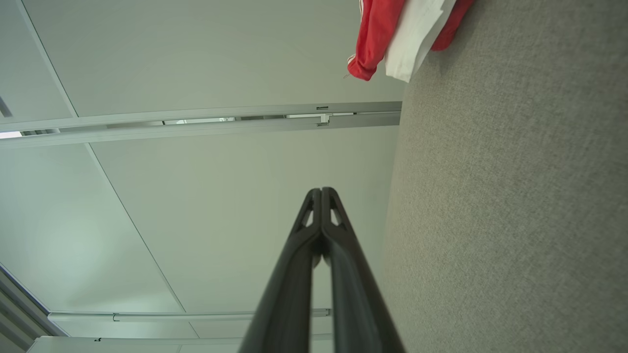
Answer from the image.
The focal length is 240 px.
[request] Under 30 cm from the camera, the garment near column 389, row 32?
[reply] yes
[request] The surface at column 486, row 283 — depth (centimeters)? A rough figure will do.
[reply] Somewhere near 17 cm.
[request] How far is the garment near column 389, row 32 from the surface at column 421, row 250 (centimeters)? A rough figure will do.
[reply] 21 cm or so.
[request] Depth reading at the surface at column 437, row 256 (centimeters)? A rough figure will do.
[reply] It's 23 cm away.
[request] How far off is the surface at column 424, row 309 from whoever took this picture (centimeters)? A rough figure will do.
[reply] I'd say 26 cm.
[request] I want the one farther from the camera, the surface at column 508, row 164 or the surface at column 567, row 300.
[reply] The surface at column 508, row 164 is further.
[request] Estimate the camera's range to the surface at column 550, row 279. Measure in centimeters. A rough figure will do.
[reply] Somewhere near 12 cm.
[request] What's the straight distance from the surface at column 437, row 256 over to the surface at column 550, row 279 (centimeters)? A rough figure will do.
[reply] My estimate is 11 cm.
